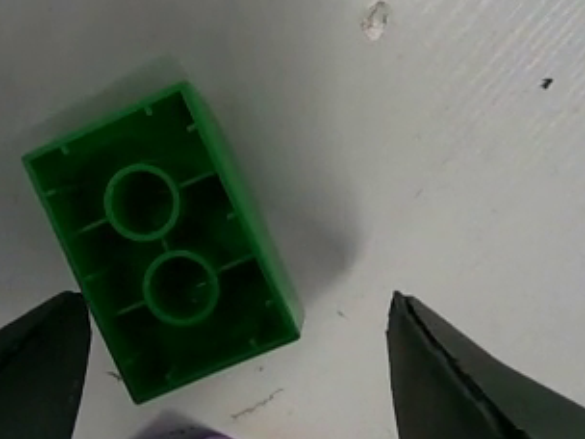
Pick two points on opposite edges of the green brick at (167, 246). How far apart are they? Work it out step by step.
Real span ≈ 4.7 cm
Edge pixels: (107, 116), (223, 368)
Span in pixels = √((223 − 107)² + (368 − 116)²) = 277 px
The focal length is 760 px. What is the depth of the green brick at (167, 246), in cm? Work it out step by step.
Distance = focal length × real span ÷ span in pixels = 760 × 4.7 ÷ 277 = 12.9 cm
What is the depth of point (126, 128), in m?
0.126
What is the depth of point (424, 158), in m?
0.150
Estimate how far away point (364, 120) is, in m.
0.143
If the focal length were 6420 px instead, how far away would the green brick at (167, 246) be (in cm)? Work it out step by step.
Distance = focal length × real span ÷ span in pixels = 6420 × 4.7 ÷ 277 = 108.9 cm
